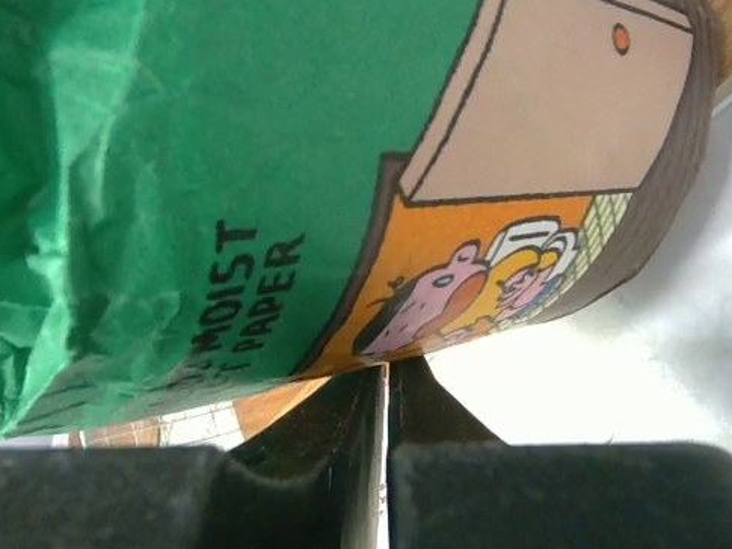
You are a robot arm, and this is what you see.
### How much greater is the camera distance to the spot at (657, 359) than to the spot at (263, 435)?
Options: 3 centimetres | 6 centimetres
6 centimetres

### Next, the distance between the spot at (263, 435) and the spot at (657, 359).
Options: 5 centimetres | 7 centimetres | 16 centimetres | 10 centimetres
10 centimetres

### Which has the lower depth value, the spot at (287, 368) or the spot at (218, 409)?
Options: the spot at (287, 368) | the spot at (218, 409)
the spot at (287, 368)

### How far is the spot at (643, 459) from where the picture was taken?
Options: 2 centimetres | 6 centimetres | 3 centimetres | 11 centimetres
3 centimetres

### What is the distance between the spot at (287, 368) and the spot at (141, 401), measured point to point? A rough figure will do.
2 centimetres

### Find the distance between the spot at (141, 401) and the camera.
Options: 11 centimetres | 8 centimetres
8 centimetres

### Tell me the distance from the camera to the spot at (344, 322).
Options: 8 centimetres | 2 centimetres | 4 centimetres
8 centimetres

